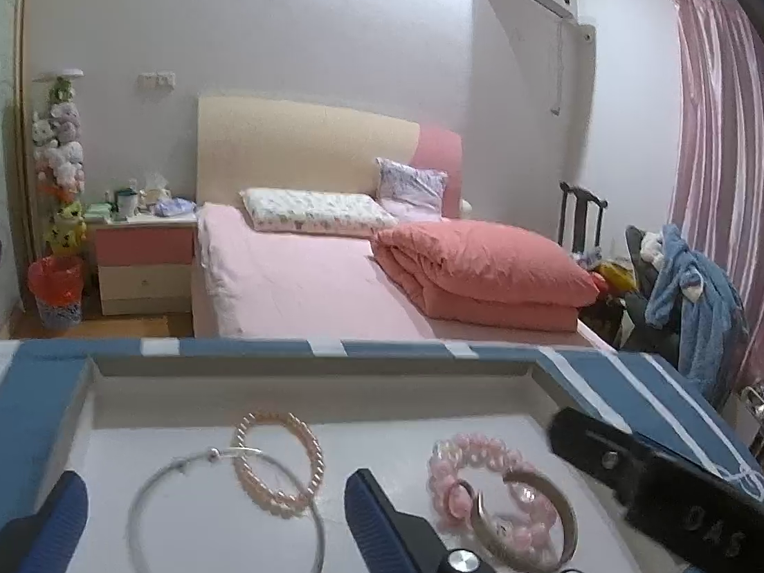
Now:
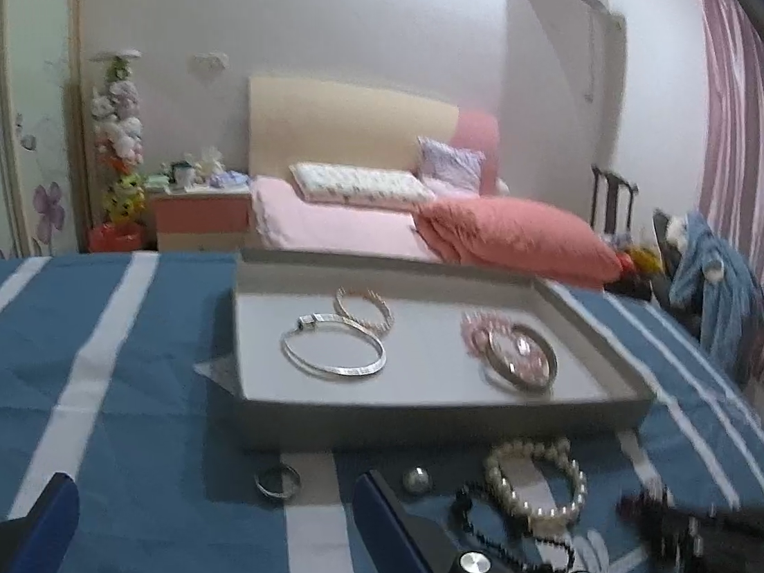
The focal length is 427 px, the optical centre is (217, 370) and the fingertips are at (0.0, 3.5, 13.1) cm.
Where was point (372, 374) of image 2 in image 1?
out of view
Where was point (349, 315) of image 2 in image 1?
[253, 470]
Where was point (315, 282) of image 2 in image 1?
[209, 402]
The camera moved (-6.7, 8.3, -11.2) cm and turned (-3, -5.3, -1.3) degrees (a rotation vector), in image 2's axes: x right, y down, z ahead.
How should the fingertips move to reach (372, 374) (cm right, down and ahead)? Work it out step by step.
Same point in image 1: out of view, so can't triangulate
Depth by eye ≈ 26.7 cm
Right of the camera ≈ 10.2 cm
Down from the camera ≈ 0.3 cm
From the fingertips = (right, down, depth) - fingertips = (10.2, 0.3, 26.7) - (0.0, 3.5, 13.1) = (10.2, -3.2, 13.6) cm
Between the fingers? no
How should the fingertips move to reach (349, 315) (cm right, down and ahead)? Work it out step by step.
Same point in image 1: (253, 470)
Lens distortion: small
With the camera's turn undone = (253, 470) rotated by (3, 5.3, 1.3) degrees = (291, 449)
Parallax in y = 449 - 315 = 134 px
Pixels from centre = 449 - 370 = 79 px
Depth = (focal length * move down - pixels from centre * move ahead) / parallax = (427 * 8.3 - 79 * (-11.2)) / 134 = (3544.1 - (-884.8)) / 134 = 4428.9 / 134 = 33.1 cm
Right of the camera ≈ 10.6 cm
Down from the camera ≈ -4.4 cm
From the fingertips = (right, down, depth) - fingertips = (10.6, -4.4, 33.1) - (0.0, 3.5, 13.1) = (10.6, -7.9, 20.0) cm
Between the fingers? no
